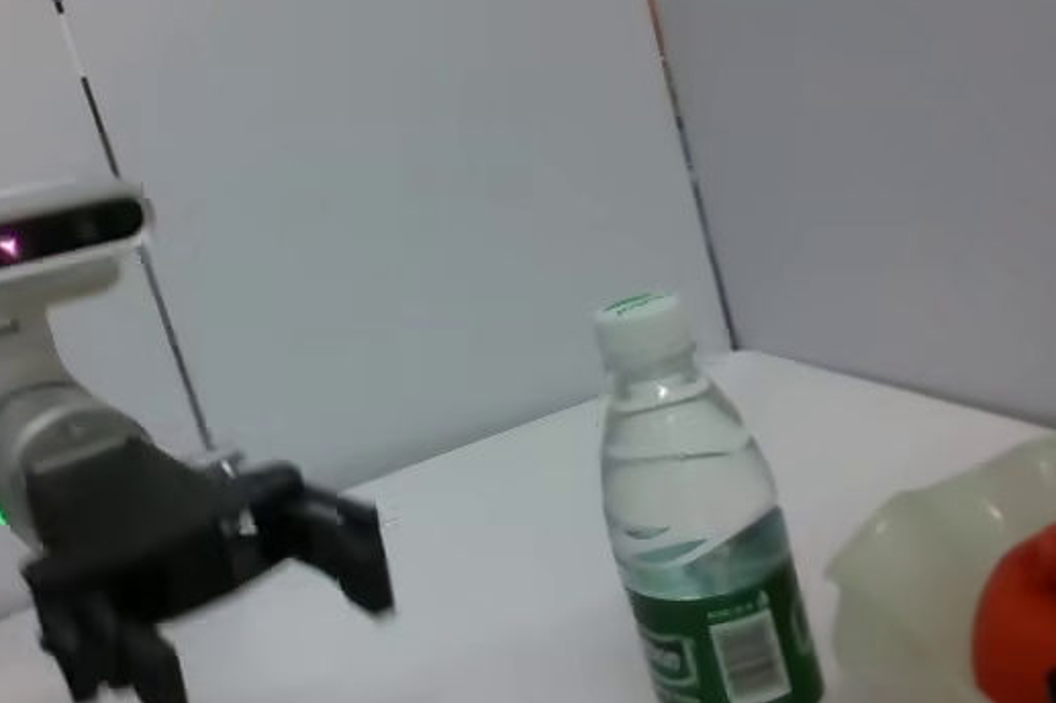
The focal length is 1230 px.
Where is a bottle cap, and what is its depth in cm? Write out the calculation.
Position in the image: (640, 332)
Endpoints: (600, 343), (683, 316)
Size in the image = √((683 - 600)² + (343 - 316)²) = 87 px
True size ≈ 2.9 cm
Depth = focal length × true size / size in the image = 1230 × 2.9 / 87 = 41.0 cm
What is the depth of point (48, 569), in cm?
38.6
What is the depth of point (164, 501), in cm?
40.8
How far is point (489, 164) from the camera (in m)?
0.893
